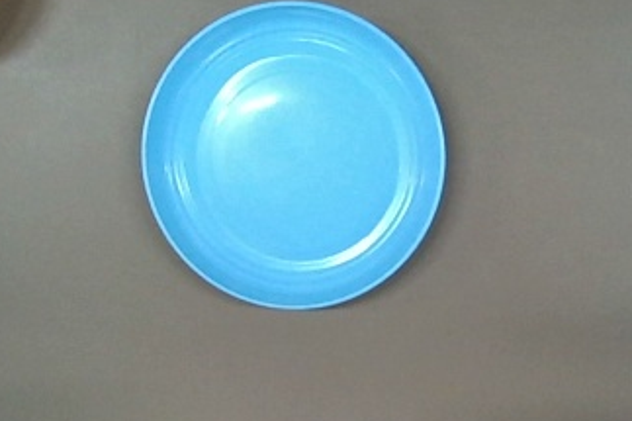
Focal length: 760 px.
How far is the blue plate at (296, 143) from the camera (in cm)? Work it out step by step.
Actual span ≈ 20.0 cm
Edge pixels: (294, 2), (294, 308)
Apparent span = 308 - 2 = 306 px
Depth = focal length · actual span / apparent span = 760 · 20.0 / 306 = 49.7 cm
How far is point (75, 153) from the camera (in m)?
0.525
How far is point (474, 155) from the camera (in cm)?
51.4
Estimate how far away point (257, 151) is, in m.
0.513
